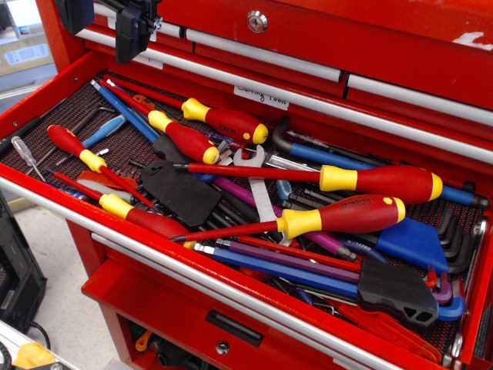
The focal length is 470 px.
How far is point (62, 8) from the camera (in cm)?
35.7
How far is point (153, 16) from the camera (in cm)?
33.1
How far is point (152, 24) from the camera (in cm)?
33.2
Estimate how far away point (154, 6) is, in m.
0.324
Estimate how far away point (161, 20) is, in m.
0.338
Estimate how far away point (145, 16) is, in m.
0.332
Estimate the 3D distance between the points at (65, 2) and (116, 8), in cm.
4.4
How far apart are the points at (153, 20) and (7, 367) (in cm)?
23.8
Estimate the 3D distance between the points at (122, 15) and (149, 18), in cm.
1.8
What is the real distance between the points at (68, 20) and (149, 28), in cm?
7.7
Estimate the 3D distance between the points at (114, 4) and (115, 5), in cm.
0.1
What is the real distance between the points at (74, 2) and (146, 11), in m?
0.067
